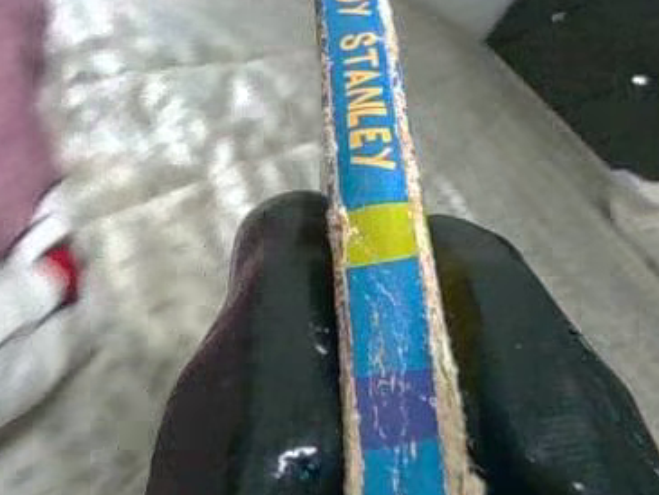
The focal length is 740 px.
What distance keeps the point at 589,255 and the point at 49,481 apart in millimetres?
711

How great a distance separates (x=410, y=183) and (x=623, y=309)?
731 millimetres

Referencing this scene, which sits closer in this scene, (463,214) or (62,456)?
(62,456)

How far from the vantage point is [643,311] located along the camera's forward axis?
2.576 ft

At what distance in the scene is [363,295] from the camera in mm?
67

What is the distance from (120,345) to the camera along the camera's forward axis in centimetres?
28.9

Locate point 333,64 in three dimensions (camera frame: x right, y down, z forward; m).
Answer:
(0.000, -0.022, 0.088)

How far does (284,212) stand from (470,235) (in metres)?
0.021

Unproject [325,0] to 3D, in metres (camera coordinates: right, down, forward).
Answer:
(-0.001, -0.033, 0.095)

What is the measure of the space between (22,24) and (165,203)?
11.5 cm

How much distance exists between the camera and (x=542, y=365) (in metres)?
0.066

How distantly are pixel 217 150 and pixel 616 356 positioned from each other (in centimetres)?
37.6

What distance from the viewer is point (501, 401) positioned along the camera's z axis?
0.207 feet

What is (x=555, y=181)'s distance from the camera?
3.378ft

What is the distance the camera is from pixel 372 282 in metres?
0.068

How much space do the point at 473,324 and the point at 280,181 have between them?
1.395 ft

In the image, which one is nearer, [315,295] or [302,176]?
[315,295]

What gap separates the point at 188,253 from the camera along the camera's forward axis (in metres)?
0.365

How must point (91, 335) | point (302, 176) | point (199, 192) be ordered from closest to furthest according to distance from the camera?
1. point (91, 335)
2. point (199, 192)
3. point (302, 176)

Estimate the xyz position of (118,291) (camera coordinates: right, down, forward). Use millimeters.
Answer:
(-89, 18, 313)

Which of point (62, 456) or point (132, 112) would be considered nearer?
point (62, 456)

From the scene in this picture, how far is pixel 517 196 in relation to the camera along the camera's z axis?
83.8 cm

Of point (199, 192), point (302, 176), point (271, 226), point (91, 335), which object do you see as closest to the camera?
point (271, 226)
